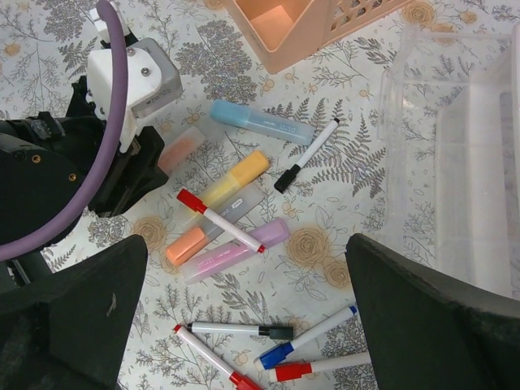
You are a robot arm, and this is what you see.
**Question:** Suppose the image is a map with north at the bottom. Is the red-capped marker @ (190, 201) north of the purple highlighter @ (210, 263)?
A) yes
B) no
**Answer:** B

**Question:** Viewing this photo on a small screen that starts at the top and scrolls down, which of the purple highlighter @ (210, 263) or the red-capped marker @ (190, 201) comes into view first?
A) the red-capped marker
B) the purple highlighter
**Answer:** A

